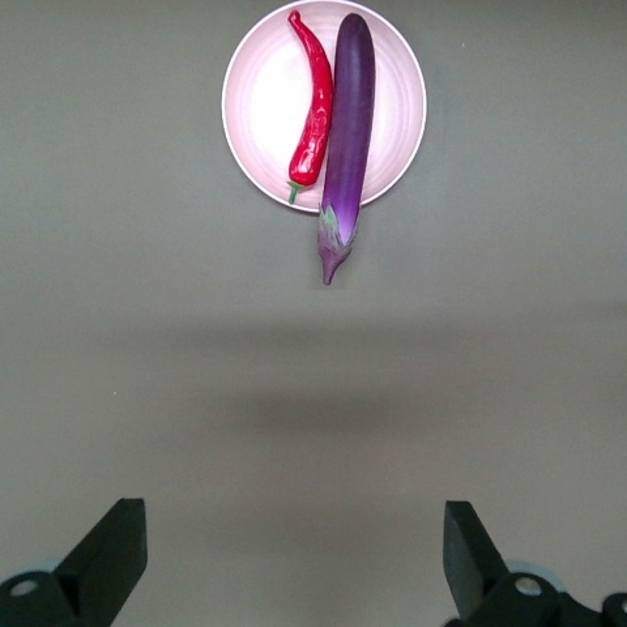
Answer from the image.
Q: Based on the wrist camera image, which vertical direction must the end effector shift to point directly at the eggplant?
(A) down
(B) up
B
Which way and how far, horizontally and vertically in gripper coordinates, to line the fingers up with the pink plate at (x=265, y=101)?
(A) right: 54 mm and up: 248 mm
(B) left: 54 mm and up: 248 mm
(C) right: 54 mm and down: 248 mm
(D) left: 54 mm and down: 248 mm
B
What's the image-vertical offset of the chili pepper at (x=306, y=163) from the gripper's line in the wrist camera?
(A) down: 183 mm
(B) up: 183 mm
B
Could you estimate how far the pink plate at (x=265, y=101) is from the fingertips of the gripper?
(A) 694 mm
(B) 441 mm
B
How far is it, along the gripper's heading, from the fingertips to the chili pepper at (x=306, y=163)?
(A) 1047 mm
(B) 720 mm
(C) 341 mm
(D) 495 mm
C
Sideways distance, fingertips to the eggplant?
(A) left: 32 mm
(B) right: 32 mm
B
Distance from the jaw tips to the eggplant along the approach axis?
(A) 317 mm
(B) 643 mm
A
